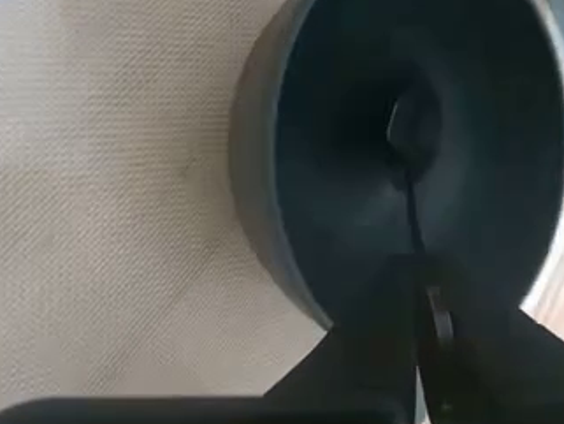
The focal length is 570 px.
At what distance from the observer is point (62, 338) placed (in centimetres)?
20.3

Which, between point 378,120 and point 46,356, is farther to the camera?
point 378,120

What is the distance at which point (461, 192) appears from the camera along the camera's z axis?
0.803ft

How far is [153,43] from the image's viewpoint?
0.208 metres

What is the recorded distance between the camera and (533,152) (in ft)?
0.774

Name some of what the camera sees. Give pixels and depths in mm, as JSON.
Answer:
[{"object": "dark utensil", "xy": [420, 183], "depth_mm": 242}, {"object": "black bowl", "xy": [336, 90], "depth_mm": 213}]

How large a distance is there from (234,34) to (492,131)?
4.61 inches

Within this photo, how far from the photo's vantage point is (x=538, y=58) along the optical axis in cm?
22.0

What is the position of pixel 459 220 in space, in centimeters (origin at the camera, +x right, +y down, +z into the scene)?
(7.8, 0.4, 24.3)

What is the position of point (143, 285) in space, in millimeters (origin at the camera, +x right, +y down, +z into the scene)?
(-49, 26, 216)

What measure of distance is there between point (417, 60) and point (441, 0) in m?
0.026

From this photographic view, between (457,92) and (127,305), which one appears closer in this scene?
(127,305)

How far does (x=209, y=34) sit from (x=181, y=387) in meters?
0.134

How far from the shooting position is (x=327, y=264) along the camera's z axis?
0.207 meters

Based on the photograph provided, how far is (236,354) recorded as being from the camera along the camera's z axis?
0.787 feet

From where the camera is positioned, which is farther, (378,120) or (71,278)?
(378,120)

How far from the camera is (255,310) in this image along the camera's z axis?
0.242 metres
